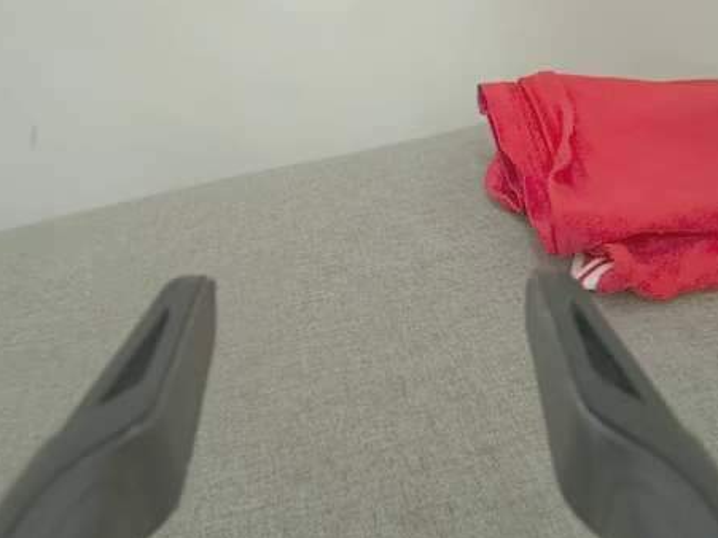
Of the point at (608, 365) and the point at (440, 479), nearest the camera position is the point at (608, 365).
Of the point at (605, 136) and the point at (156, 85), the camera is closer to the point at (605, 136).
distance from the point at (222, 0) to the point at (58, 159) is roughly 170 millimeters
